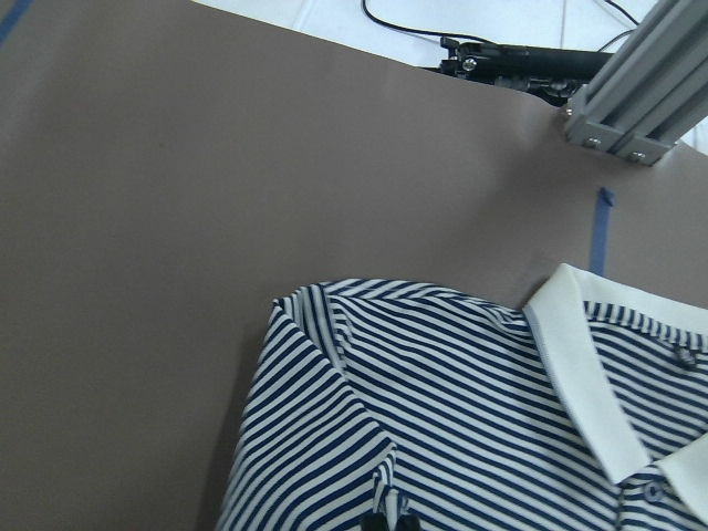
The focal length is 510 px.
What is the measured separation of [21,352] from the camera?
0.250 m

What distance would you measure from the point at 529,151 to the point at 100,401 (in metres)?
0.295

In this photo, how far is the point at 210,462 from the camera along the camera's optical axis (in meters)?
0.245

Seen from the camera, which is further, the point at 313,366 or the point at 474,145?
the point at 474,145

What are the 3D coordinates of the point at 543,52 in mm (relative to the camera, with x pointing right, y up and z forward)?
(161, 185, 439)

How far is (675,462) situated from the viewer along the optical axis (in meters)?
0.274

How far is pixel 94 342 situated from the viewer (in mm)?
257

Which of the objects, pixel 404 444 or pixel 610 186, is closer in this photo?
pixel 404 444

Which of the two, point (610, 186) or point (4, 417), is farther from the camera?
point (610, 186)

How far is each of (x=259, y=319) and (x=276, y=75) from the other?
0.164m

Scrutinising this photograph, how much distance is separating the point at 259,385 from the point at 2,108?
22.6cm

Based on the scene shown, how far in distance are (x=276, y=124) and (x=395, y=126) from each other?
0.253 feet

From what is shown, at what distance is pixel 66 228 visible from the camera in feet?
0.907

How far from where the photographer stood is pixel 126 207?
0.286 metres

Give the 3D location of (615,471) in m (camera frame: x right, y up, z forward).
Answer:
(0.132, -0.103, 0.259)

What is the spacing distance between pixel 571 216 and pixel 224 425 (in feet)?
0.803

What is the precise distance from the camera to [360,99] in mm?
339

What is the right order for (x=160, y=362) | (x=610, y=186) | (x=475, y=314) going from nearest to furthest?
(x=160, y=362)
(x=475, y=314)
(x=610, y=186)

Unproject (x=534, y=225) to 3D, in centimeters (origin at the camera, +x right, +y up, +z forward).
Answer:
(11.4, 2.7, 32.5)

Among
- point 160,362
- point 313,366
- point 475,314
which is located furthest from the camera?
point 475,314

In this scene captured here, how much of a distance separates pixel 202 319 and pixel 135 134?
12.2 cm

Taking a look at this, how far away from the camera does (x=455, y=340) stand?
0.287 m

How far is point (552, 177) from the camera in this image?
33.9 centimetres
